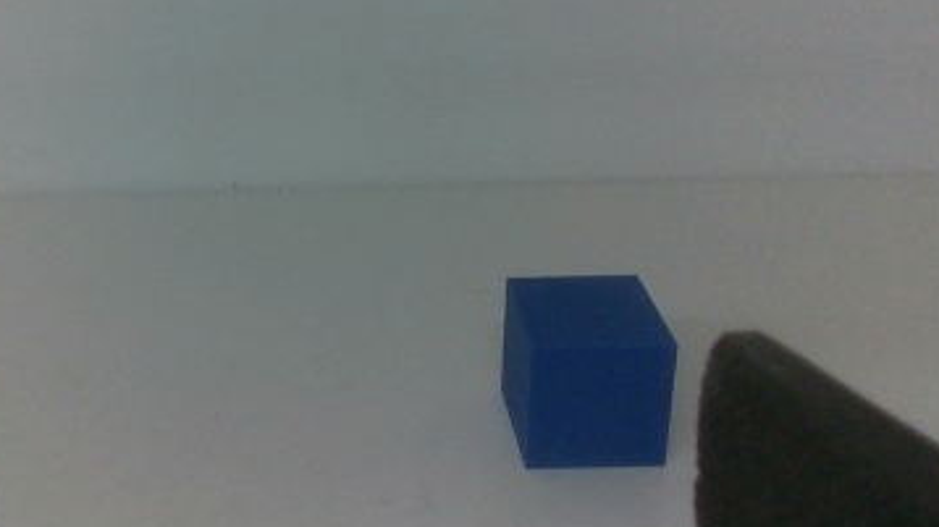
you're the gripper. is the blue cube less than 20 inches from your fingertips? yep
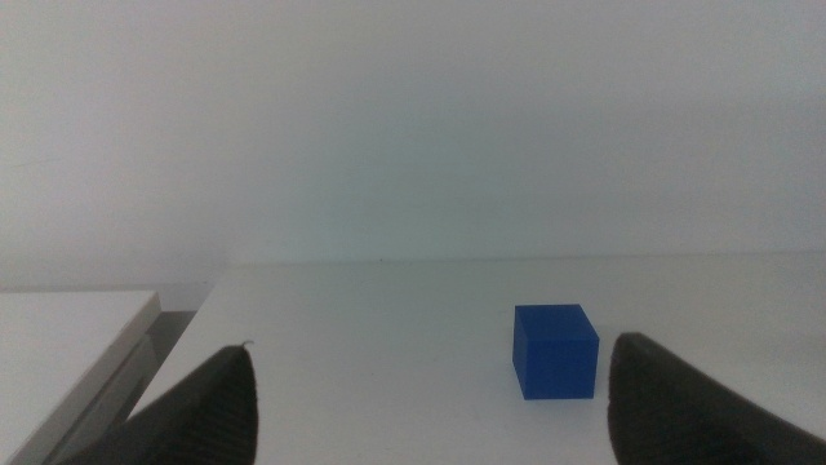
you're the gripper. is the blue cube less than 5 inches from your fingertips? nope
